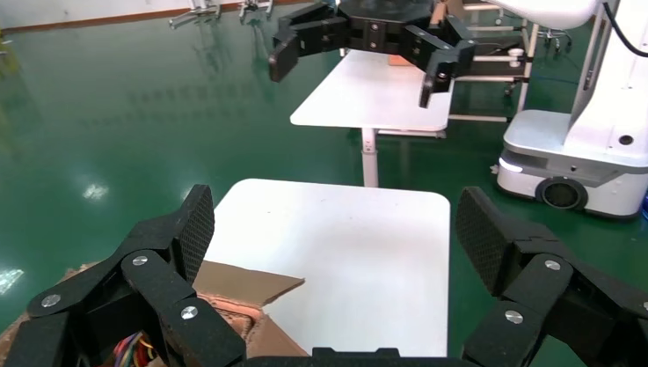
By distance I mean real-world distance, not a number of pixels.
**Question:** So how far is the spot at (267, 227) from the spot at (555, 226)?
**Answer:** Approximately 1.42 meters.

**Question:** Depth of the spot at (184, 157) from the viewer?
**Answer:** Approximately 2.46 meters.

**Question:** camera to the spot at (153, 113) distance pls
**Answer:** Approximately 2.99 meters.

